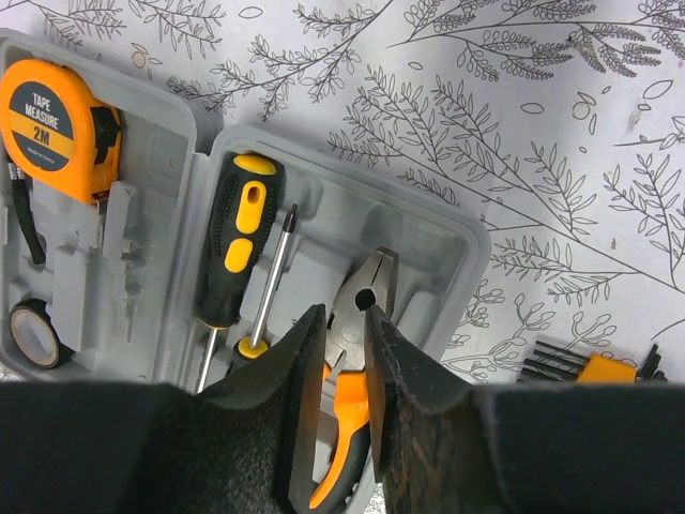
<question>Which sits nearest the claw tips: the pliers at pixel 371,286 or the black-and-yellow screwdriver at pixel 250,186?</question>
<answer>the pliers</answer>
